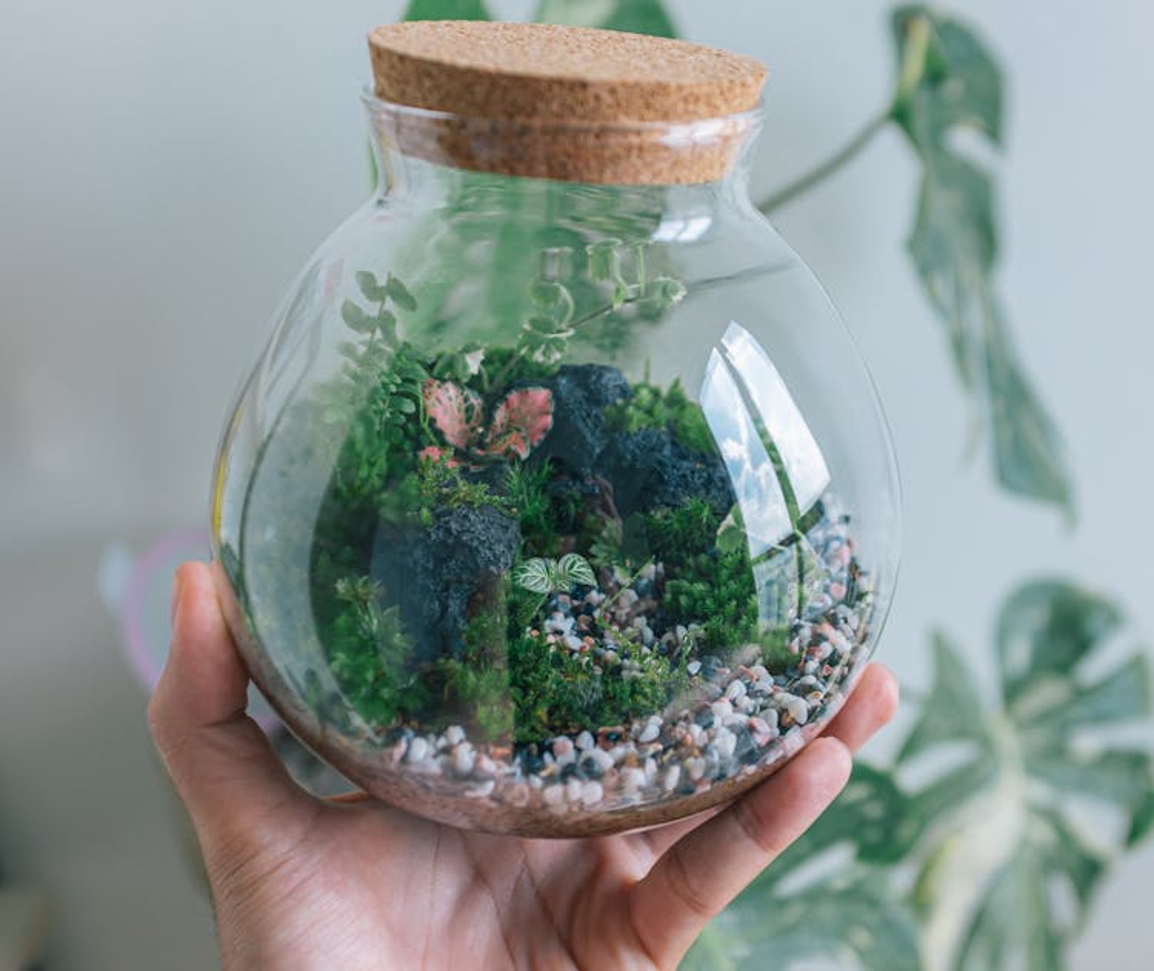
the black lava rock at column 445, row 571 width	3.0 cm
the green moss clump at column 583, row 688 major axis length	3.4 cm
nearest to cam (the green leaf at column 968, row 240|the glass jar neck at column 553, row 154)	the glass jar neck
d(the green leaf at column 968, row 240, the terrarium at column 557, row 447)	28.7 cm
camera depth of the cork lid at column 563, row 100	33.8 cm
